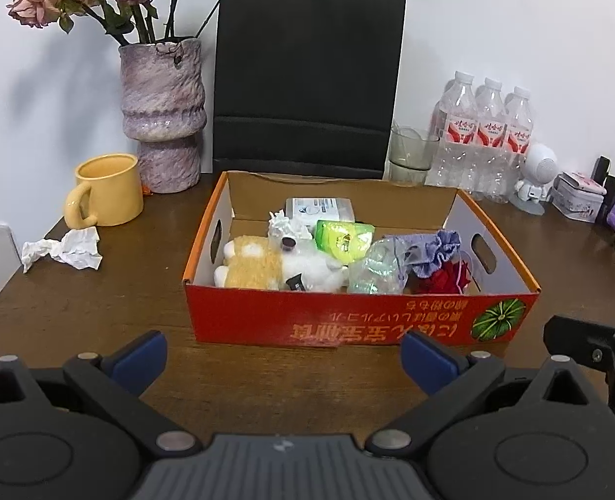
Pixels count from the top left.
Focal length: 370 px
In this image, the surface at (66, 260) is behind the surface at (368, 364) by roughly 5.6 centimeters.
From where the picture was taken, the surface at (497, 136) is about 56.3 centimeters away.
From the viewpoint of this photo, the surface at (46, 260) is 38.5 centimeters away.
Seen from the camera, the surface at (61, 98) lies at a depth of 54.4 centimeters.
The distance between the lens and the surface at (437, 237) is 35.6 centimeters.
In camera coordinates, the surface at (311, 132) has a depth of 50.3 centimeters.
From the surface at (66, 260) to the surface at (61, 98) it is 39.4 centimeters.
